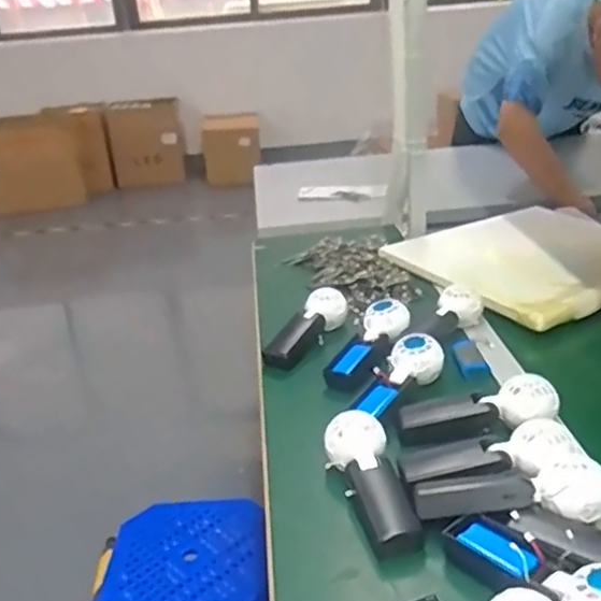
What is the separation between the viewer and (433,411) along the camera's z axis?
751 millimetres

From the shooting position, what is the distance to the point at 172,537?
3.478 feet

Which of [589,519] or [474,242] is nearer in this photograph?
[589,519]

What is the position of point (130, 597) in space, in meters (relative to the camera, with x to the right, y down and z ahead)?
(-0.242, 0.424, 0.956)

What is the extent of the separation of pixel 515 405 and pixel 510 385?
0.083 ft

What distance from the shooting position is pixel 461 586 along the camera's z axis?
0.58m

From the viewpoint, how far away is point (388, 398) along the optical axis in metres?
0.79

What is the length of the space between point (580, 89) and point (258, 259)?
837 mm

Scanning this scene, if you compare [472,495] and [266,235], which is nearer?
[472,495]

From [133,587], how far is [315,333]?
455 mm

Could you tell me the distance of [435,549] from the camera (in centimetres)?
59.9

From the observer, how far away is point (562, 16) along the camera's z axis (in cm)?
154.6

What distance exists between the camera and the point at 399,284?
1.08 m

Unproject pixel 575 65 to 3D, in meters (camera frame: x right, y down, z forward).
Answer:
(0.597, -0.508, 1.491)

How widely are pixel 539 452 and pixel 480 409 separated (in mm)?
100

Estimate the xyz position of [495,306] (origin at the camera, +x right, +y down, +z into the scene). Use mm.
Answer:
(279, 10, 973)

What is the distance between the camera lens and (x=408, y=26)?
1.14 metres

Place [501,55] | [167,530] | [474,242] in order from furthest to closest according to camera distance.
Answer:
[501,55] > [474,242] > [167,530]

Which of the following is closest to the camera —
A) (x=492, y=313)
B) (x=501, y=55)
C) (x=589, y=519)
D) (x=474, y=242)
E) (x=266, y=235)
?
(x=589, y=519)

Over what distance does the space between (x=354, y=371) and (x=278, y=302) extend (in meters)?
0.36

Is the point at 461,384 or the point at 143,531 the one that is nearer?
the point at 461,384

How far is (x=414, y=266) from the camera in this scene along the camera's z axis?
1.14m

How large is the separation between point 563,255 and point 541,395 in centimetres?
44.6
